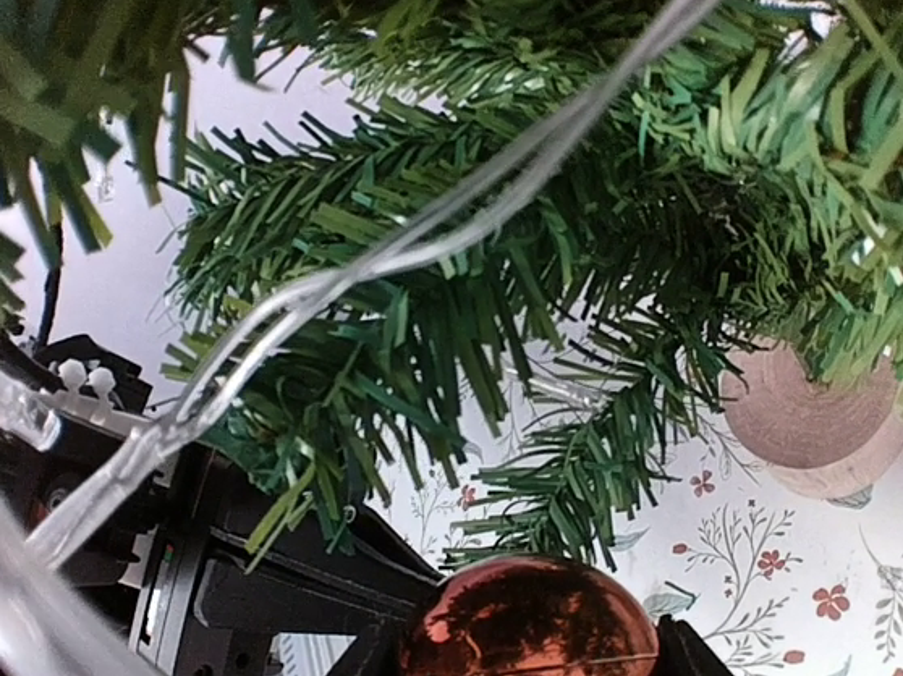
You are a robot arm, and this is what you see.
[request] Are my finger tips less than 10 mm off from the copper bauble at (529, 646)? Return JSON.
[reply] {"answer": false}
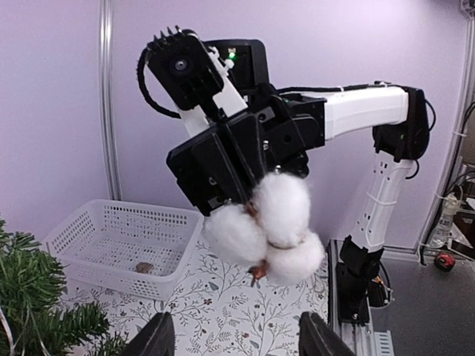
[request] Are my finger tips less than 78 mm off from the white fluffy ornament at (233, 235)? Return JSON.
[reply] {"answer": true}
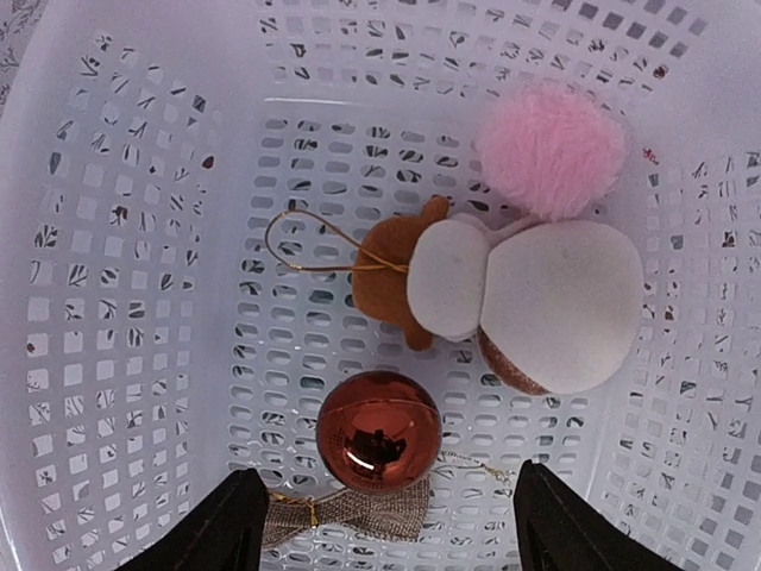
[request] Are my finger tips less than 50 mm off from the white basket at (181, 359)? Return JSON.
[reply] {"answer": false}
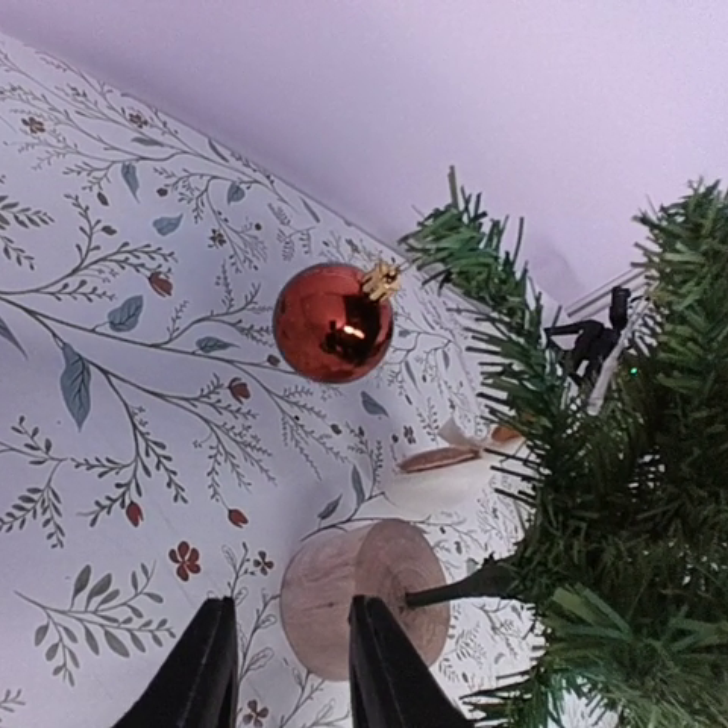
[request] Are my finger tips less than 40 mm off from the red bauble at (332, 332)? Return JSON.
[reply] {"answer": false}
